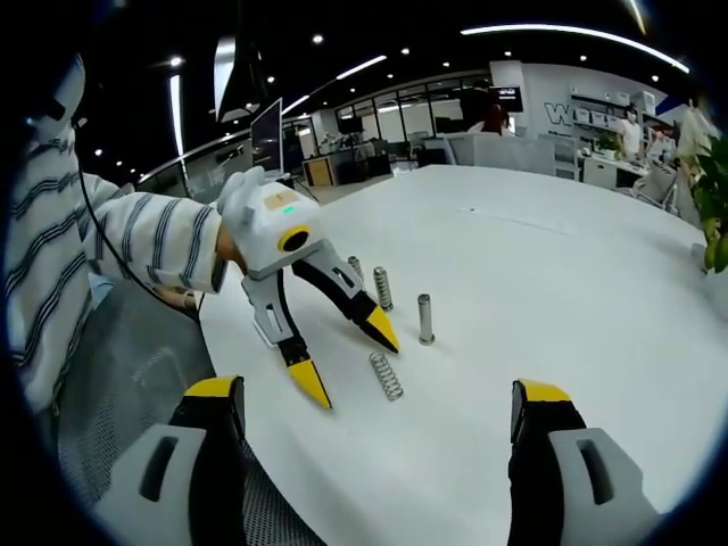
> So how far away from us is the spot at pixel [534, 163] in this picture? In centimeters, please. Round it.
Close to 93 cm.
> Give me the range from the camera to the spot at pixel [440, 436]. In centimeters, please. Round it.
Somewhere near 16 cm.
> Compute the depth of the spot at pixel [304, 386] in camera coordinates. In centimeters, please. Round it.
19 cm or so.
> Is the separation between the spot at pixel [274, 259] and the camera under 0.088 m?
nope
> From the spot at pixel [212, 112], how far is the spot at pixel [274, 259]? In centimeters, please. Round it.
It's about 624 cm.
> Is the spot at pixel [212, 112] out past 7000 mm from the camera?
nope
